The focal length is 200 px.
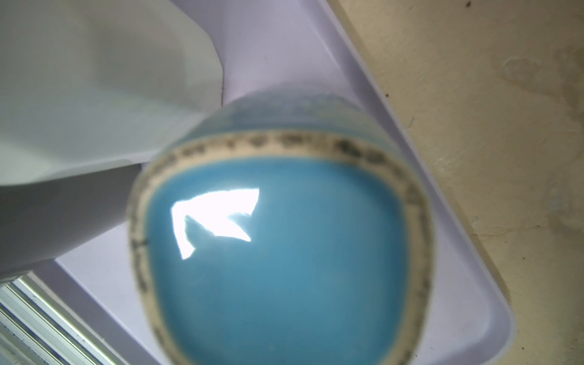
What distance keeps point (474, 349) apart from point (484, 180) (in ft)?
0.413

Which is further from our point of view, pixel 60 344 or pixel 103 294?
pixel 60 344

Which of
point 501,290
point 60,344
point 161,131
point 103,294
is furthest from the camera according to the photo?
point 60,344

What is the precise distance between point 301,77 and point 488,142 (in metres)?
0.121

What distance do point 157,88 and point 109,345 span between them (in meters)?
0.216

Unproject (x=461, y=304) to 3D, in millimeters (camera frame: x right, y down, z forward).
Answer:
(128, 85, 151)

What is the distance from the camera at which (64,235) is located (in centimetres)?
10.5

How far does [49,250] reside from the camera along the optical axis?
0.103 metres

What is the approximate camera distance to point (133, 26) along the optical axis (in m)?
0.064

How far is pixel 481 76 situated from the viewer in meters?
0.119

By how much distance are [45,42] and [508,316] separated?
10.15 inches

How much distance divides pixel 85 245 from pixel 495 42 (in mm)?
307

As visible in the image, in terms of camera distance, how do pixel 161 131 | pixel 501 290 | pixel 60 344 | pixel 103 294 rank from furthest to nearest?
pixel 60 344
pixel 103 294
pixel 501 290
pixel 161 131

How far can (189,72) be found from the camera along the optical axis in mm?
94

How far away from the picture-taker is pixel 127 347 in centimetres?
18.1

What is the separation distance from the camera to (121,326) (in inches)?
7.13

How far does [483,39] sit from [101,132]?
0.608 ft

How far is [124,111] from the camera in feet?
0.222

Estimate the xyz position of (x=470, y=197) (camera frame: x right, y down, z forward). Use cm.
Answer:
(12.0, 1.0, 13.5)

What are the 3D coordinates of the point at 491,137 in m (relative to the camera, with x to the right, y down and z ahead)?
(0.125, -0.025, 0.126)

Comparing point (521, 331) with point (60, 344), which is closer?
point (521, 331)

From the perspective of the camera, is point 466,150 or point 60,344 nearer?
point 466,150

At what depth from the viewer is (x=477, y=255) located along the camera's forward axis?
13.7cm
